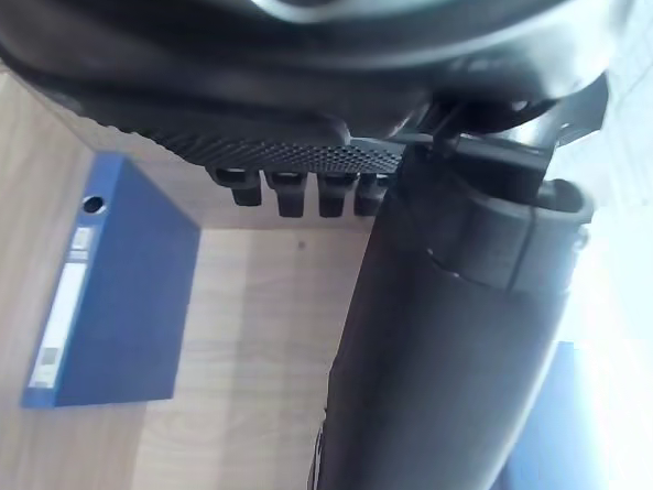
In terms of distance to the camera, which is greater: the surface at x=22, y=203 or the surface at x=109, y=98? surface at x=22, y=203
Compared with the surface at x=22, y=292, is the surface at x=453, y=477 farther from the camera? Nope.
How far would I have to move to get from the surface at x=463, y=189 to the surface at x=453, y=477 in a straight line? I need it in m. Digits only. 0.051
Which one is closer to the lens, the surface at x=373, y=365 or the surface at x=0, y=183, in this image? surface at x=373, y=365
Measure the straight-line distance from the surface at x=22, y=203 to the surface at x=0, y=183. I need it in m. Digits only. 0.027
